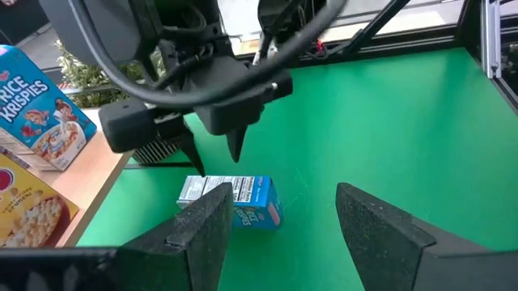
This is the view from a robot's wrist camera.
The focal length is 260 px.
Input: Is the blue cereal box located at (x=47, y=129) left or right of the gripper, and by how much? I need it in mm.
Output: left by 247
Input: Please estimate how far the blue cereal box located at (x=47, y=129) lies ahead of the gripper tips along its pointing axis. I need it in mm.
Output: 179
